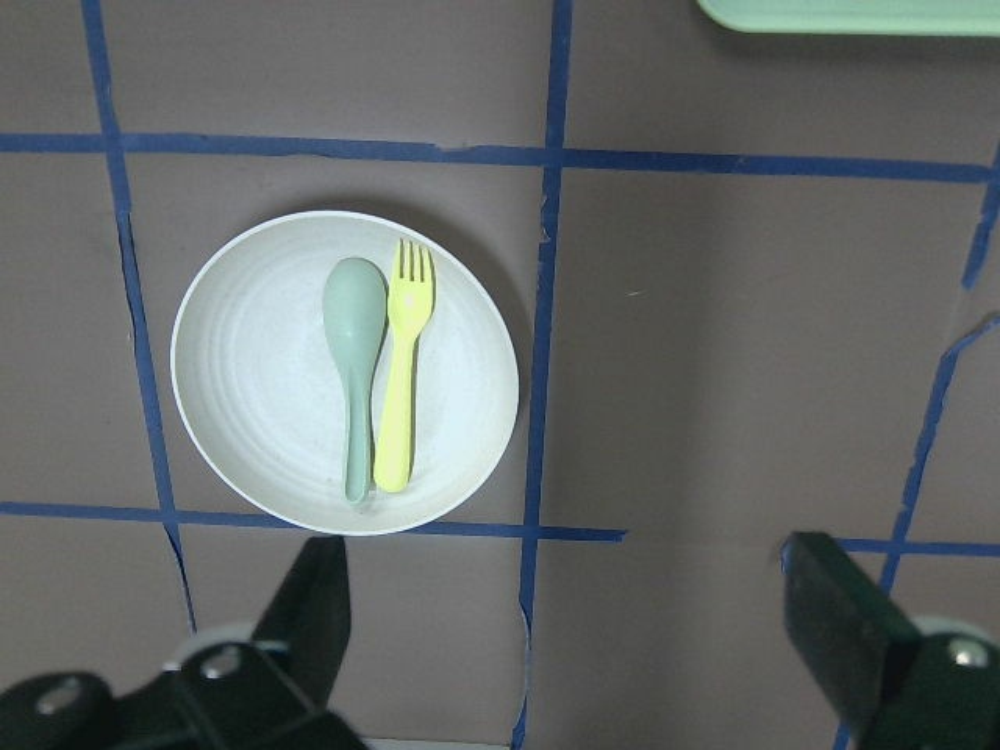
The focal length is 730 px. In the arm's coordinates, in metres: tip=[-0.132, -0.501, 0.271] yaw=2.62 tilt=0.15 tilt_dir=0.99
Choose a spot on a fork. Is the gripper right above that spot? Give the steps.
Fork: pixel (411, 282)
Going straight down, the gripper lands at: (546, 273)
Offset right in the image ~ -0.075 m
Offset up in the image ~ -0.002 m
Image right, in the arm's axes = (cos(yaw), sin(yaw)) = (cos(2.62), sin(2.62)) = (-0.867, 0.498)
Image up, in the arm's axes = (-sin(yaw), cos(yaw)) = (-0.498, -0.867)
Move = offset right * image right + offset up * image up = -0.075 * (-0.867, 0.498) + (-0.002) * (-0.498, -0.867) = (0.066, -0.036) m
New position = tip + move = (-0.132, -0.501) + (0.066, -0.036) = (-0.066, -0.537) m
Length of the move = sqrt(0.066**2 + (-0.036)**2) = 0.075 m
Lined up (within 0.02 m)? 0.075 >= 0.02, so no
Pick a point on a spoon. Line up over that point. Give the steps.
Spoon: pixel (355, 285)
Going straight down, the gripper lands at: (546, 273)
Offset right in the image ~ -0.108 m
Offset up in the image ~ -0.003 m
Image right, in the arm's axes = (cos(yaw), sin(yaw)) = (cos(2.62), sin(2.62)) = (-0.867, 0.498)
Image up, in the arm's axes = (-sin(yaw), cos(yaw)) = (-0.498, -0.867)
Move = offset right * image right + offset up * image up = -0.108 * (-0.867, 0.498) + (-0.003) * (-0.498, -0.867) = (0.095, -0.051) m
New position = tip + move = (-0.132, -0.501) + (0.095, -0.051) = (-0.037, -0.552) m
Length of the move = sqrt(0.095**2 + (-0.051)**2) = 0.108 m
Lined up already (within 0.02 m)? 0.108 >= 0.02, so no
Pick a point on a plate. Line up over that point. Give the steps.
Plate: pixel (258, 397)
Going straight down, the gripper lands at: (546, 273)
Offset right in the image ~ -0.175 m
Offset up in the image ~ -0.074 m
Image right, in the arm's axes = (cos(yaw), sin(yaw)) = (cos(2.62), sin(2.62)) = (-0.867, 0.498)
Image up, in the arm's axes = (-sin(yaw), cos(yaw)) = (-0.498, -0.867)
Move = offset right * image right + offset up * image up = -0.175 * (-0.867, 0.498) + (-0.074) * (-0.498, -0.867) = (0.189, -0.023) m
New position = tip + move = (-0.132, -0.501) + (0.189, -0.023) = (0.057, -0.524) m
Length of the move = sqrt(0.189**2 + (-0.023)**2) = 0.190 m
Lined up already (within 0.02 m)? 0.190 >= 0.02, so no
